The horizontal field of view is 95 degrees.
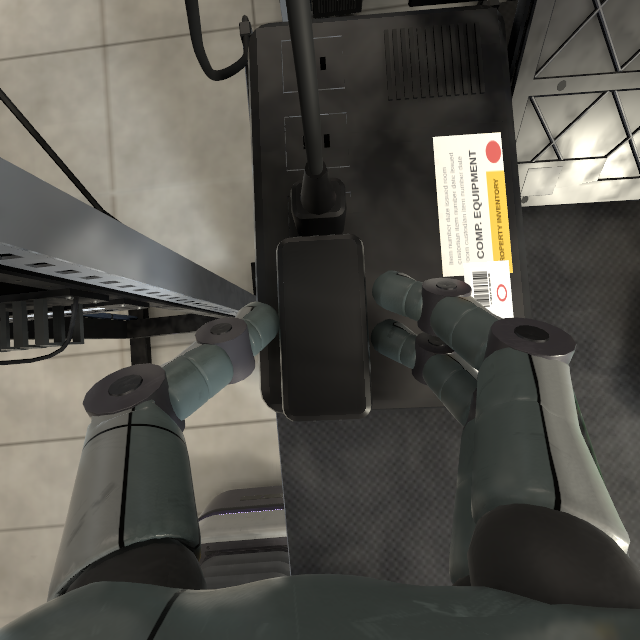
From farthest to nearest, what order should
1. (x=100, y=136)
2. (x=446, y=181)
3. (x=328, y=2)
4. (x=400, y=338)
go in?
(x=100, y=136) → (x=328, y=2) → (x=446, y=181) → (x=400, y=338)

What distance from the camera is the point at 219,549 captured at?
2.519 ft

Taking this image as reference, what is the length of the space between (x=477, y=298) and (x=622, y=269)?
0.18 metres

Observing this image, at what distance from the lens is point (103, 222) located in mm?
234

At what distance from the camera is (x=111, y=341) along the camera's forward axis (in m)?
1.07

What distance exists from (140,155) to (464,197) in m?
1.34

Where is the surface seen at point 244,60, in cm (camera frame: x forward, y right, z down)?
(23.9, -6.2, -21.4)

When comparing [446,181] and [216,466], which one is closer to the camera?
[446,181]

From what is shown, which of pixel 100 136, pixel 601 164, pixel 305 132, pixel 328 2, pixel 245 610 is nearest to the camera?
pixel 245 610

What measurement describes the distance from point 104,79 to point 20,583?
74.54 inches

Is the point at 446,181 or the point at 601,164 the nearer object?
the point at 446,181

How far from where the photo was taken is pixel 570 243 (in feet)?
0.80

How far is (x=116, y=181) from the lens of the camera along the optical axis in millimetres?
1107

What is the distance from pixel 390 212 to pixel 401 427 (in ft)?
0.55

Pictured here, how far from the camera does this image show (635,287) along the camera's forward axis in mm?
238

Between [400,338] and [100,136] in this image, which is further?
[100,136]

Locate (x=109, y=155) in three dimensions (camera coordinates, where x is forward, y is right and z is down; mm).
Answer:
(1114, -808, -631)

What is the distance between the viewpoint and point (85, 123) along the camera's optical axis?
1126mm

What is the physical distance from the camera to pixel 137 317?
3.417 feet

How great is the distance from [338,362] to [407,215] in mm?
108

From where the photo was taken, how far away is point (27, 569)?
1.04m

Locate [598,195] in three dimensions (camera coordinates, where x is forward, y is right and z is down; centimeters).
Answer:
(22.0, 21.1, -9.4)
